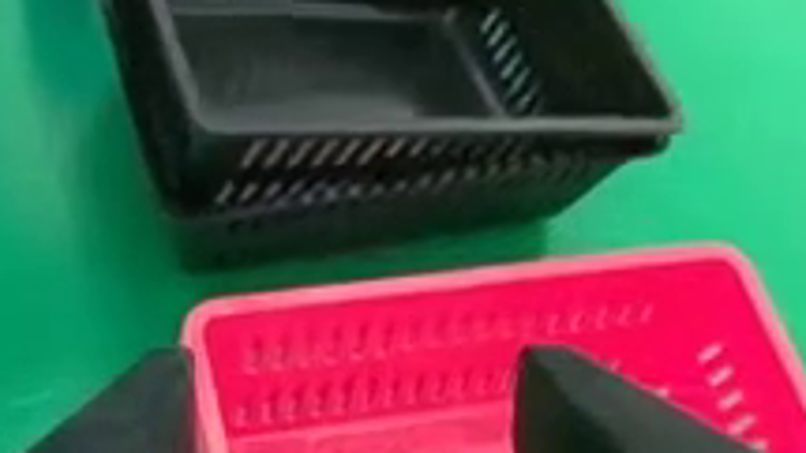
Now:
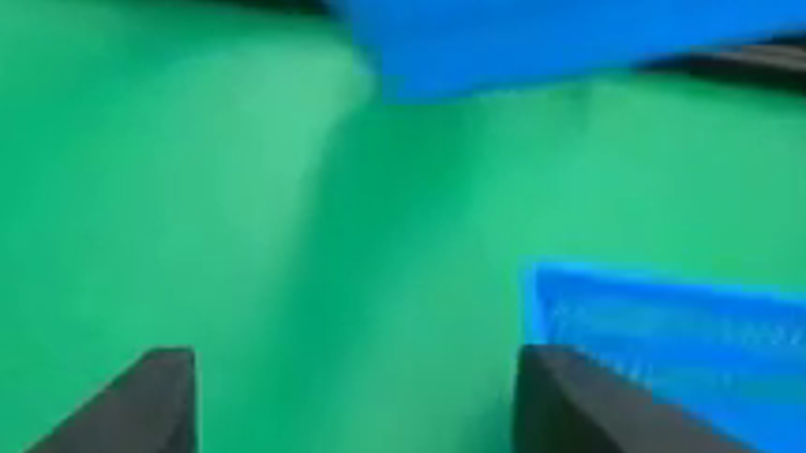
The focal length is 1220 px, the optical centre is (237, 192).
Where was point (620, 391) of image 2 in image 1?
on the gripper
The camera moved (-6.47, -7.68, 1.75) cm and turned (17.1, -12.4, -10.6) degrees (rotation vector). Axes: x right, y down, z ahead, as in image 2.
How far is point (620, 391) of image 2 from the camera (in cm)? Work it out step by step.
Same point in image 1: it moves with the camera, so can't triangulate
Estimated depth ~ 9.5 cm
